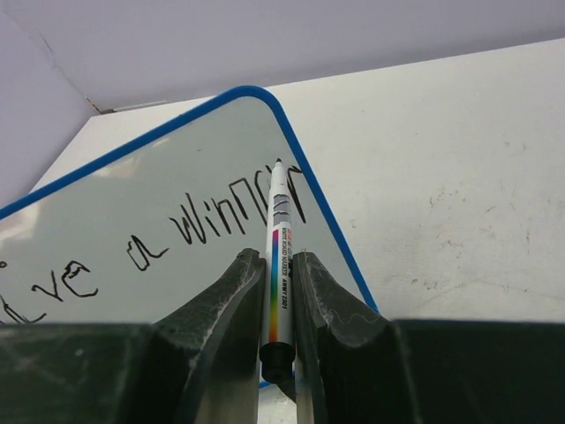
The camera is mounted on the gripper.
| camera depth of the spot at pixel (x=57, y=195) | 9.2 inches |
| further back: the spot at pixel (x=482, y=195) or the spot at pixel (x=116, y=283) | the spot at pixel (x=482, y=195) |
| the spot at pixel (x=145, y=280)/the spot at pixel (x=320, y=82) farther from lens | the spot at pixel (x=320, y=82) |
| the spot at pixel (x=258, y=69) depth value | 26.2 inches |
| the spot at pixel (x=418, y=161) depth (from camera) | 16.3 inches |
